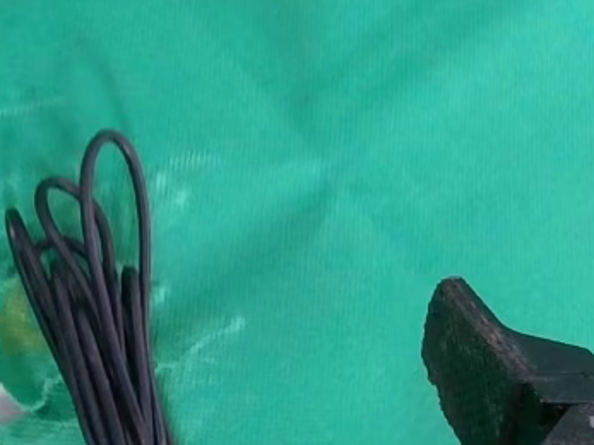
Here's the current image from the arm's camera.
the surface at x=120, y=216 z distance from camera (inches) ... 7.6
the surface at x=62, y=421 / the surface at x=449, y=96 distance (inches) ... 5.8
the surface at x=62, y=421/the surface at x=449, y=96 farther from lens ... surface at x=449, y=96
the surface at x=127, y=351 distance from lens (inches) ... 7.0
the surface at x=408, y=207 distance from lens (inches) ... 8.8
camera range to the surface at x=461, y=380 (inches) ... 5.5
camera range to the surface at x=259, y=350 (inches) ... 7.7
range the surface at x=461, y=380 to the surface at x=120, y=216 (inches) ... 3.8
